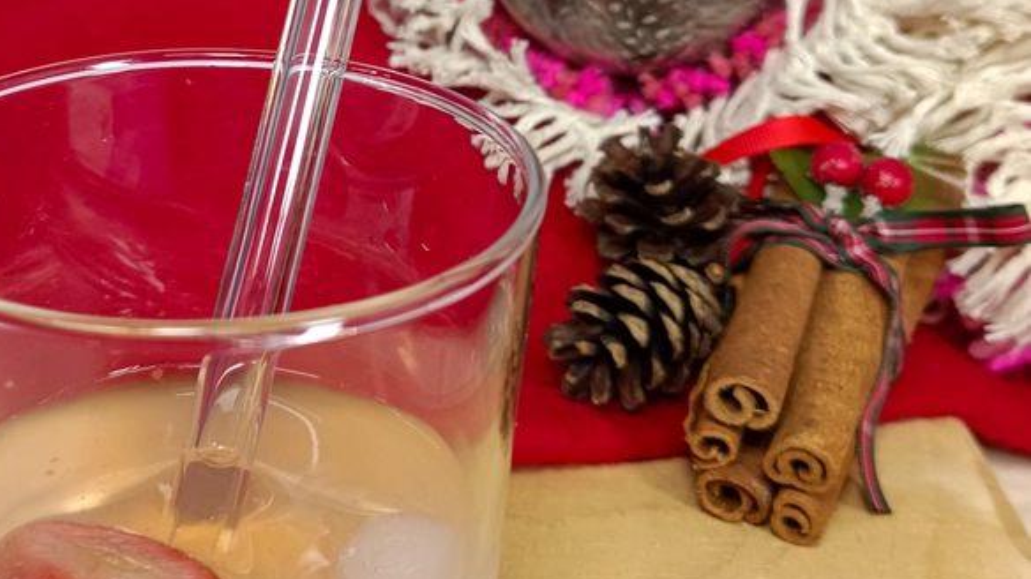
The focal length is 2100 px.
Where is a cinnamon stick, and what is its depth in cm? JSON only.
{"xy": [839, 373], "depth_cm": 39.6}
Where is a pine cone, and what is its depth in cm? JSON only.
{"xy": [638, 330], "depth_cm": 40.6}
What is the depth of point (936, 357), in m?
0.440
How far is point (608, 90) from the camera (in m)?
0.501
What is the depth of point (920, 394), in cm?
42.3
